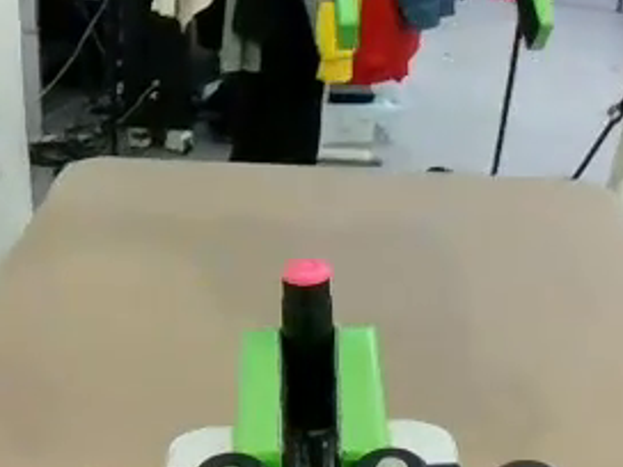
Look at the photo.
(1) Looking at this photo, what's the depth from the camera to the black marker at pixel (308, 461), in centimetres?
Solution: About 13.9 cm.
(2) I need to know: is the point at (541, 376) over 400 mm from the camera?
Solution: Yes.
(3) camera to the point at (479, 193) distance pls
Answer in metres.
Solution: About 0.859 m.
